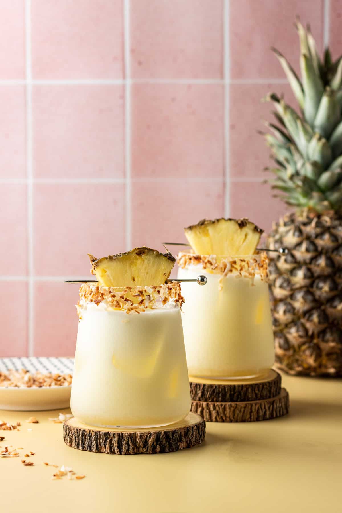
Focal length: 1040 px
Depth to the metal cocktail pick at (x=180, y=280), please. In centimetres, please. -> 78.4 centimetres
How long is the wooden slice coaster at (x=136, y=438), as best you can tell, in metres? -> 0.104 metres
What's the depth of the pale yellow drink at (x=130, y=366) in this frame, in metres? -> 0.750 metres
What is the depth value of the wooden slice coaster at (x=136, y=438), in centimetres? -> 75.9 centimetres
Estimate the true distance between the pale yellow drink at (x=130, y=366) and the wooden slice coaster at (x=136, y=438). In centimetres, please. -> 5.4 centimetres
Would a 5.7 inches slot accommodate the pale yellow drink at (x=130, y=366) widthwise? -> yes
